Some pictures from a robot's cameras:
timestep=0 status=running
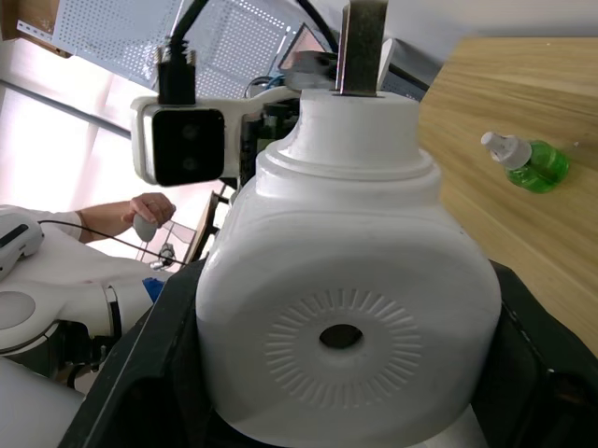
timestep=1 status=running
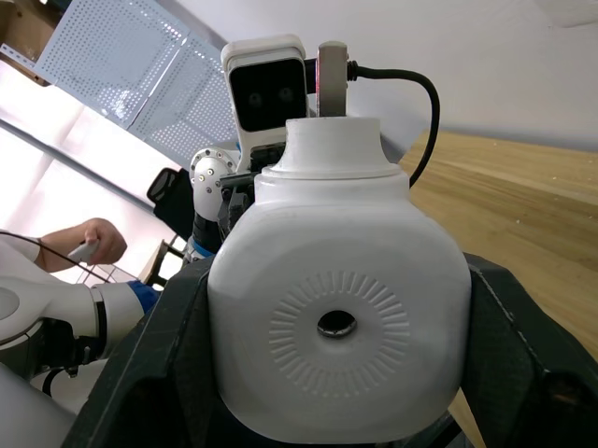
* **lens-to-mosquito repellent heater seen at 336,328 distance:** 8.1cm.
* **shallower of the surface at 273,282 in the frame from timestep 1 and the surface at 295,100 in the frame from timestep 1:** The surface at 273,282 in the frame from timestep 1.
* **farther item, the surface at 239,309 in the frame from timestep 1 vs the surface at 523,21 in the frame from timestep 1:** The surface at 523,21 in the frame from timestep 1.
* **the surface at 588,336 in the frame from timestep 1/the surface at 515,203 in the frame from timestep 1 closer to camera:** The surface at 588,336 in the frame from timestep 1.
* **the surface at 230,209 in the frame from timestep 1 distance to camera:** 20.5cm.
